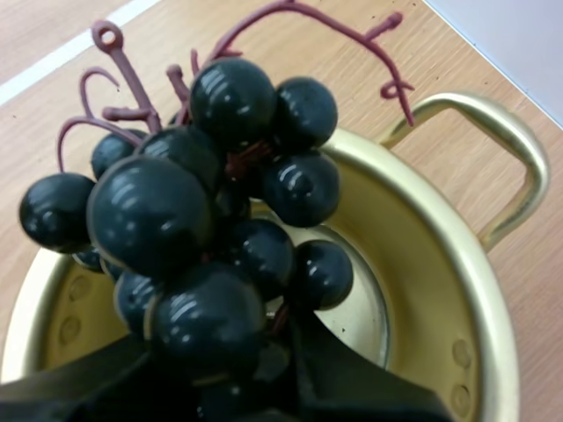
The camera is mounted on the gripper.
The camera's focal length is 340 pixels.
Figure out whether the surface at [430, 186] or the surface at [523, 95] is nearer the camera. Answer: The surface at [430, 186]
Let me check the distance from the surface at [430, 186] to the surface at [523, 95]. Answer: 6 inches
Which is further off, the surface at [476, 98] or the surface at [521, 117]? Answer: The surface at [521, 117]
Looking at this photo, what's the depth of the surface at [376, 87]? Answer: 8 inches
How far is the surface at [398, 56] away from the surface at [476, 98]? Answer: 5 inches
